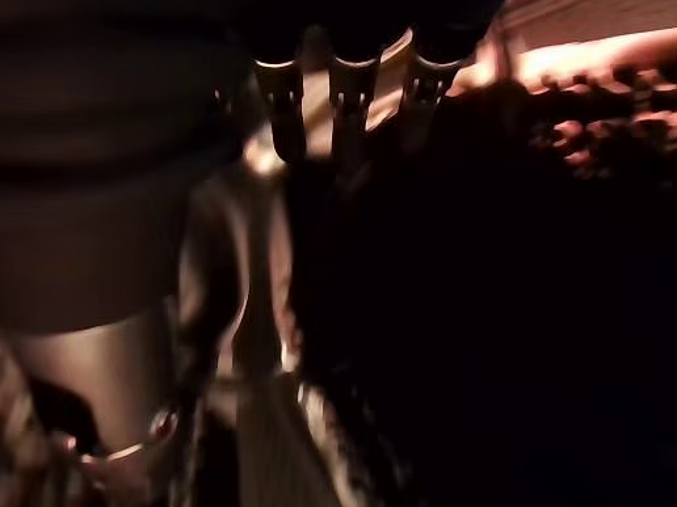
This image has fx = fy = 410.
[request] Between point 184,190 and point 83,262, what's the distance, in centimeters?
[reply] 2.3
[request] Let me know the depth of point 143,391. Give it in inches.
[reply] 3.8
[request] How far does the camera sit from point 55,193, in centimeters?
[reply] 6.1
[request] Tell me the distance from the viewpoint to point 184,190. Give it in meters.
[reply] 0.076
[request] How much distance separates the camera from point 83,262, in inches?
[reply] 2.9
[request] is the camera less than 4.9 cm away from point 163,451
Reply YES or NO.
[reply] NO
